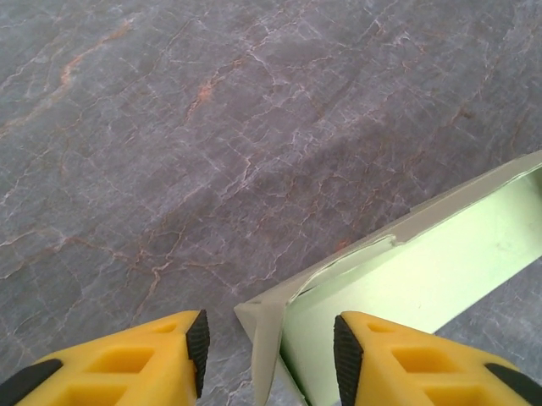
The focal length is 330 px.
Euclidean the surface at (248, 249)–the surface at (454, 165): 19.0 cm.
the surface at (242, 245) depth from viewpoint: 23.5 cm.
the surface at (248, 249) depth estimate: 23.4 cm.
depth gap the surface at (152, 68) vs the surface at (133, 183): 4.1 cm.
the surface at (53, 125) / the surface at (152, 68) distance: 9.1 cm.
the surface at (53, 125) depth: 25.3 cm.
